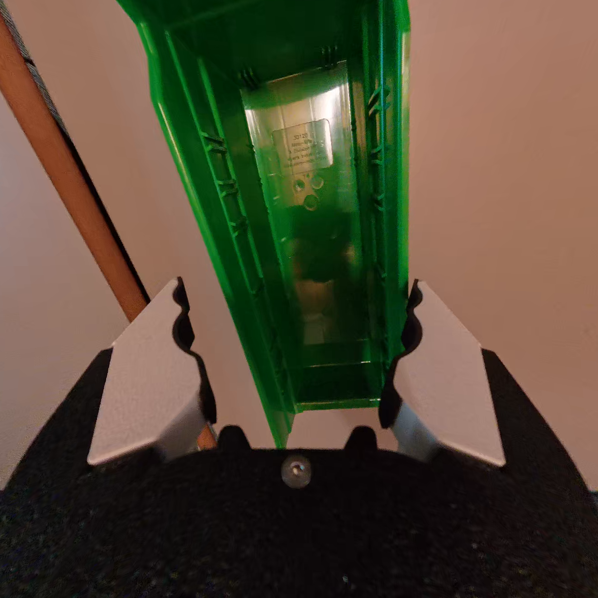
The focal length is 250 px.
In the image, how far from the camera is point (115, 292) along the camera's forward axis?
0.823ft

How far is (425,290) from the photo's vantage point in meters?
0.114

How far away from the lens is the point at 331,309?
0.813 feet

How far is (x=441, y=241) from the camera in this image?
21.7 centimetres

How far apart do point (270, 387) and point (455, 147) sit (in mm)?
228

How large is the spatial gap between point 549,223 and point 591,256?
5.0 centimetres

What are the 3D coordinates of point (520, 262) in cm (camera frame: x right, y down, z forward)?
(19.2, -3.2, 21.8)

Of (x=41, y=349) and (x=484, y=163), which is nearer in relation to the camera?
(x=484, y=163)

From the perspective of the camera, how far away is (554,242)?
20.8 cm

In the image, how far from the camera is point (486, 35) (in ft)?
0.517

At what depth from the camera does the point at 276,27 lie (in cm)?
12.4

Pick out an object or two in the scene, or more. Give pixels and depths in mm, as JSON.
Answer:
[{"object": "long narrow green bin", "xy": [226, 200], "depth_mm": 149}]

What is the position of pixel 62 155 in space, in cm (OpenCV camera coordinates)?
(-19.9, -12.0, 21.1)

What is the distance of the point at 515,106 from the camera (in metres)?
0.171

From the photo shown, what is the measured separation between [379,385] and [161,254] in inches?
9.82

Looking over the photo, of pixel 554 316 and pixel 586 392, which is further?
pixel 586 392

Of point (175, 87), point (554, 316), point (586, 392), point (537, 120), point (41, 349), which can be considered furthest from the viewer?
point (41, 349)

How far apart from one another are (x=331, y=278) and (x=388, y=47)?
156 mm
